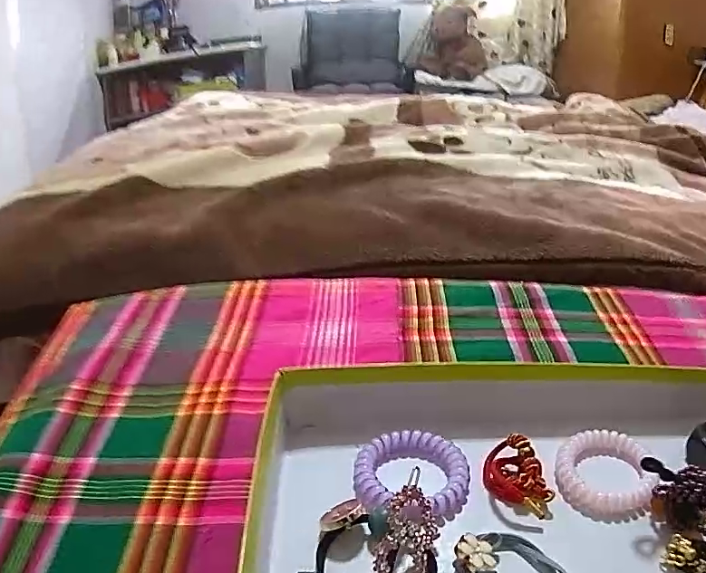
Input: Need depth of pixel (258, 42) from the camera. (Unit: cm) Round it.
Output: 268 cm
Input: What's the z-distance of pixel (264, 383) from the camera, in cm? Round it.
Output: 32 cm
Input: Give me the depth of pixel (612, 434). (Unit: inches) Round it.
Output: 10 in
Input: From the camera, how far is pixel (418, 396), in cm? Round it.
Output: 27 cm
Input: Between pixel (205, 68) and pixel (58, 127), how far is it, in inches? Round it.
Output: 31 in
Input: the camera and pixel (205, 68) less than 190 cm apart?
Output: No
